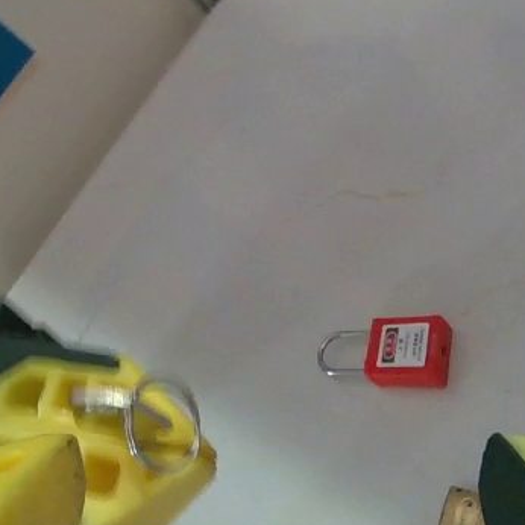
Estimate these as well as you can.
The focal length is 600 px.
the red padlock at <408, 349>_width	40 millimetres.
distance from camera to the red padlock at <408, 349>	345 millimetres.
